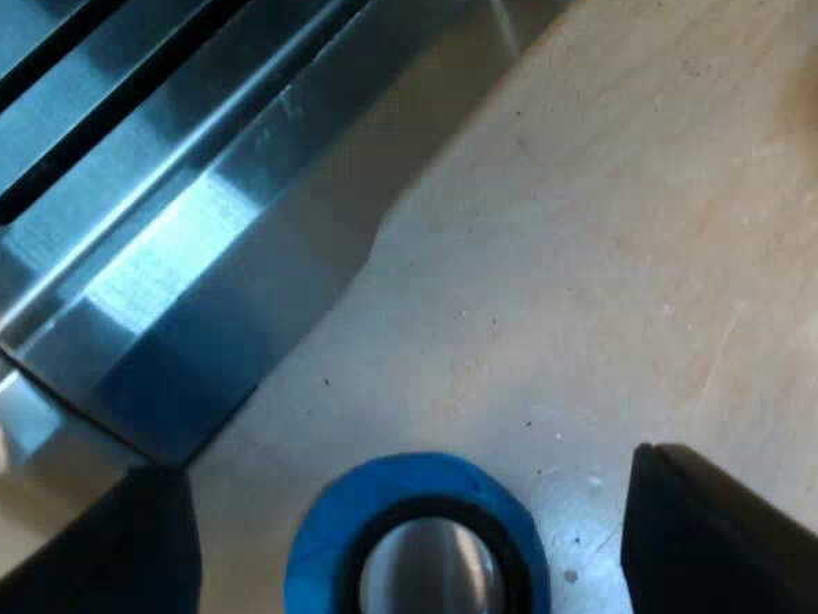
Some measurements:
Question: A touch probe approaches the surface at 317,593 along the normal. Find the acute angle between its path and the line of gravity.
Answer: ~7 deg

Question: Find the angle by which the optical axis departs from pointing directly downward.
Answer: ~18 deg

